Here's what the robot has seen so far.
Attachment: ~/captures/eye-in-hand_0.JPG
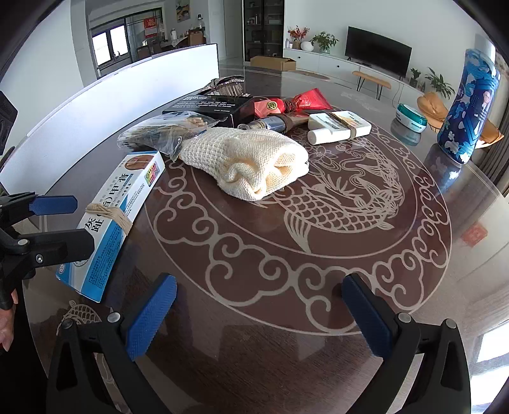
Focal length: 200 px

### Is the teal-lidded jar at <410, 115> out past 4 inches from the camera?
yes

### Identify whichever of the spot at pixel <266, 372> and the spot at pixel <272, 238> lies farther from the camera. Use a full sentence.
Checking the spot at pixel <266, 372> against the spot at pixel <272, 238>, the farther from the camera turns out to be the spot at pixel <272, 238>.

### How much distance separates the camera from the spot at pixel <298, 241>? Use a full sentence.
Looking through the camera, the spot at pixel <298, 241> is about 5.2 inches away.

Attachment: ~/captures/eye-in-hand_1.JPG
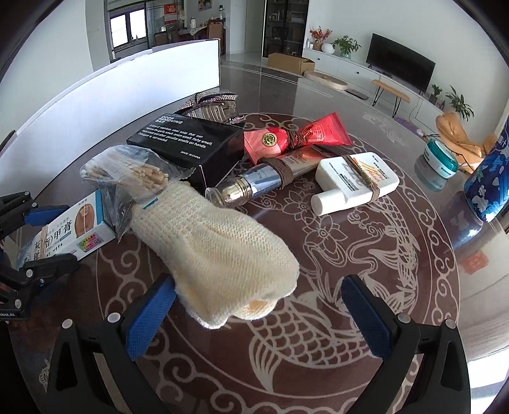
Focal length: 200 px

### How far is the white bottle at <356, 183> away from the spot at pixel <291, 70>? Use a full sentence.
A string stretched from the white bottle at <356, 183> to the spot at pixel <291, 70> would measure 110.9 inches.

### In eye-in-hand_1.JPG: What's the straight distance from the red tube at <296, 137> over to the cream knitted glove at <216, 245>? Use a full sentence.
The cream knitted glove at <216, 245> lies at a distance from the red tube at <296, 137> of about 5.5 inches.

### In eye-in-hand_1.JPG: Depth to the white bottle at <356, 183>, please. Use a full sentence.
The white bottle at <356, 183> lies at roughly 5.9 inches from the camera.

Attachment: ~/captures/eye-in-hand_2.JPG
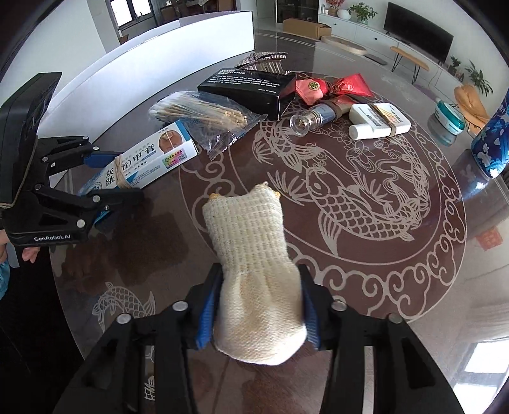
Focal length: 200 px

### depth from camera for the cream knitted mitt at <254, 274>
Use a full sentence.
The camera is separated from the cream knitted mitt at <254, 274> by 3.9 inches.

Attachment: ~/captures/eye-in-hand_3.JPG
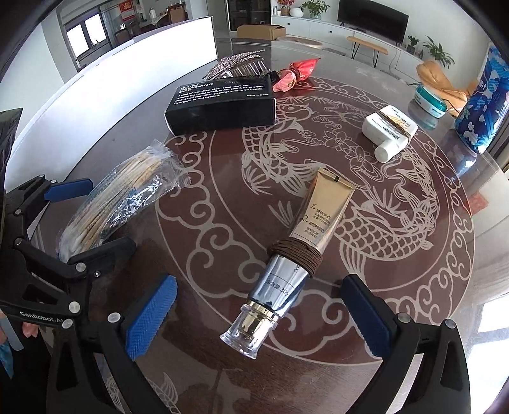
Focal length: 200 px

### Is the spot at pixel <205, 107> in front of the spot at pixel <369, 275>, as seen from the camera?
no

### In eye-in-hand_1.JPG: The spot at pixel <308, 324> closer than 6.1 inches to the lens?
yes

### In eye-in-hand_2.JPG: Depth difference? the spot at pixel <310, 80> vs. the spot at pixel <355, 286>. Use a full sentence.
The depth of the spot at pixel <310, 80> exceeds that of the spot at pixel <355, 286> by 2.7 inches.

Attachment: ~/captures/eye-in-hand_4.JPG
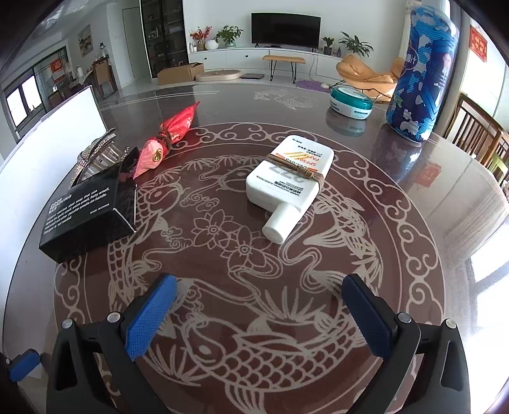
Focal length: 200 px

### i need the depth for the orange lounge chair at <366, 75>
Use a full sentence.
From the lens, the orange lounge chair at <366, 75> is about 47.0 inches away.

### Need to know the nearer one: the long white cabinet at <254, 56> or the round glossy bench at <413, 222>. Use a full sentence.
In the comparison between the long white cabinet at <254, 56> and the round glossy bench at <413, 222>, the closer to the camera is the round glossy bench.

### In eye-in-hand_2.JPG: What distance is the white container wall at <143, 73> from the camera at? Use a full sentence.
The distance between the lens and the white container wall at <143, 73> is 8.0 inches.

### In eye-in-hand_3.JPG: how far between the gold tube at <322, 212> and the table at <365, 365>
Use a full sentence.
The direct distance between the gold tube at <322, 212> and the table at <365, 365> works out to 4.3 inches.

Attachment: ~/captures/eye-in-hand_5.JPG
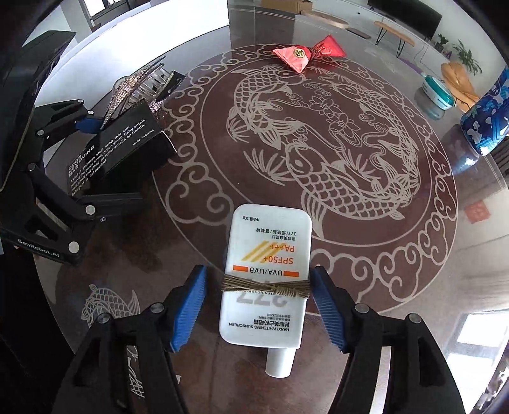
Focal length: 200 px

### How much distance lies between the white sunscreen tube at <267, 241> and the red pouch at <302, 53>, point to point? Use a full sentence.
Taking depth into account, the white sunscreen tube at <267, 241> and the red pouch at <302, 53> are 8.9 inches apart.

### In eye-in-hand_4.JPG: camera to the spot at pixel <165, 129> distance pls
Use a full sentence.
Looking through the camera, the spot at pixel <165, 129> is about 7.1 inches away.

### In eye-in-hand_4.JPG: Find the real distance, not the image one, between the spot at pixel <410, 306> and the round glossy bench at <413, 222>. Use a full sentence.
The straight-line distance between the spot at pixel <410, 306> and the round glossy bench at <413, 222> is 3.2 inches.

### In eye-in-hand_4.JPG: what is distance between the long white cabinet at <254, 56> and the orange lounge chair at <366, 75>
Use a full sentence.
Measured in 3D, the distance from the long white cabinet at <254, 56> to the orange lounge chair at <366, 75> is 58.0 inches.

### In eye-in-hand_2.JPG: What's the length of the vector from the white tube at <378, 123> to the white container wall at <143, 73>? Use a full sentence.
The direct distance between the white tube at <378, 123> and the white container wall at <143, 73> works out to 13.4 inches.

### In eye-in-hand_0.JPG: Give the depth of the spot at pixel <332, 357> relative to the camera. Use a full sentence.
From the lens, the spot at pixel <332, 357> is about 3.4 inches away.

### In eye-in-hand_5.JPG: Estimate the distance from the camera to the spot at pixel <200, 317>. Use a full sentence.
Along the camera's viewing axis, the spot at pixel <200, 317> is 4.6 inches out.

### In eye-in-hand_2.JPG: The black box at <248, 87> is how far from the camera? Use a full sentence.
The camera is separated from the black box at <248, 87> by 6.8 inches.

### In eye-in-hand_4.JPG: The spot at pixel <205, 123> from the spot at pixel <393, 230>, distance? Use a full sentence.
The estimated distance from the spot at pixel <393, 230> to the spot at pixel <205, 123> is 9.8 inches.

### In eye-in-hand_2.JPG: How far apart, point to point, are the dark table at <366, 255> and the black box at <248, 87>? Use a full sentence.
In the real scene, the dark table at <366, 255> and the black box at <248, 87> are separated by 7.6 inches, point to point.

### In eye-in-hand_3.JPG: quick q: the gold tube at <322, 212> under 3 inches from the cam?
no

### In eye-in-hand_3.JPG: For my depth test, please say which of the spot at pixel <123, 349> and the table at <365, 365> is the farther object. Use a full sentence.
As for the spot at pixel <123, 349> and the table at <365, 365>, the farther away is the table at <365, 365>.

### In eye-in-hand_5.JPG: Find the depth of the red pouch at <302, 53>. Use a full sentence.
From the lens, the red pouch at <302, 53> is about 6.7 inches away.

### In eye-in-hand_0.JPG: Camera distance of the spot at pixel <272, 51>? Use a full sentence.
From where the picture was taken, the spot at pixel <272, 51> is about 90.6 inches away.

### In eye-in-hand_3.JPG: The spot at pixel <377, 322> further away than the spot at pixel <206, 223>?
no

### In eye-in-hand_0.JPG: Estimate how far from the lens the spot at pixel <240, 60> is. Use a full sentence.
Looking through the camera, the spot at pixel <240, 60> is about 112.4 inches away.

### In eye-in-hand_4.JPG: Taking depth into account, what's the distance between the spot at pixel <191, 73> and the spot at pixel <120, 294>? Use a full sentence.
The spot at pixel <120, 294> lies at a distance from the spot at pixel <191, 73> of about 109.8 inches.

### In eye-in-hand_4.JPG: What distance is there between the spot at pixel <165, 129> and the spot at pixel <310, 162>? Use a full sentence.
The distance separating the spot at pixel <165, 129> and the spot at pixel <310, 162> is roughly 6.1 inches.

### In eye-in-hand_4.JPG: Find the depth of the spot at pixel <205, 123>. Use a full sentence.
The camera is separated from the spot at pixel <205, 123> by 9.2 inches.

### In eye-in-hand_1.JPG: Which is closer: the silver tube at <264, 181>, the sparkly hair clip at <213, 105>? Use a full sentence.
Between the sparkly hair clip at <213, 105> and the silver tube at <264, 181>, the nearer to the camera turns out to be the silver tube.

